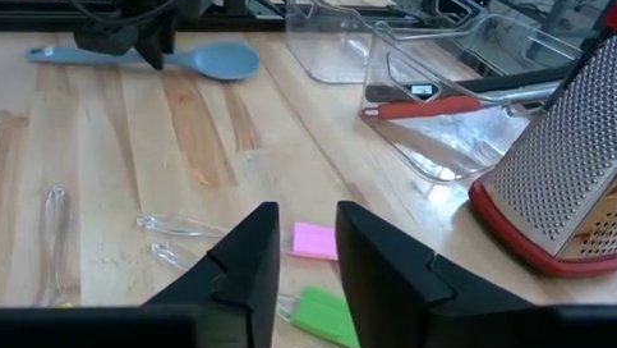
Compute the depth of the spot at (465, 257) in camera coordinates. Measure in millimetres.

approx. 370 millimeters

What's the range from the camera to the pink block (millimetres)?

approx. 339 millimeters

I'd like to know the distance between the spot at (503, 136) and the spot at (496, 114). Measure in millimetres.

approx. 50 millimeters

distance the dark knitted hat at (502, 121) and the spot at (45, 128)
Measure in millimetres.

no dark knitted hat visible

